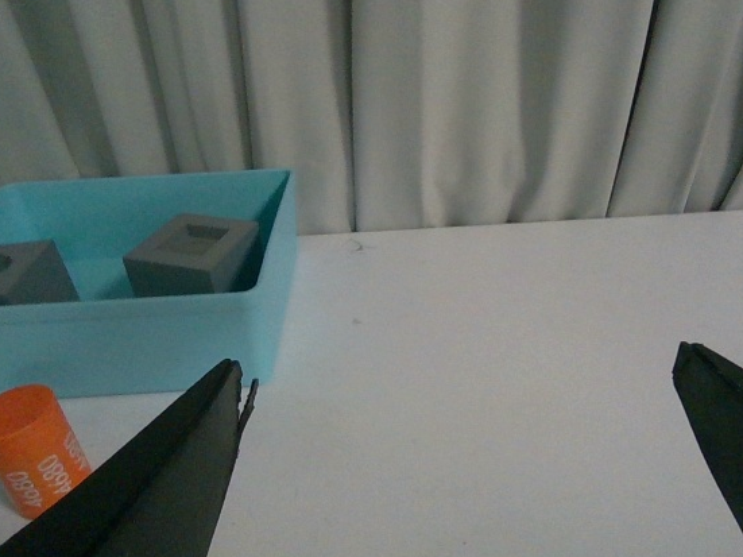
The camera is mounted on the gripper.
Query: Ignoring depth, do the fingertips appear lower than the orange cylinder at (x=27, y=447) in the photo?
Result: No.
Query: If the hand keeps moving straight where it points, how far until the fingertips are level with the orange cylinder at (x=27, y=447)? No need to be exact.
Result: Still 15 centimeters.
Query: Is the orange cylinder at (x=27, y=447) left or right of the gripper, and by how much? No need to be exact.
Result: Close to 24 centimeters left.
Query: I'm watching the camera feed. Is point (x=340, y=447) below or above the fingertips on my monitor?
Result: In the picture, point (x=340, y=447) is below the fingertips.
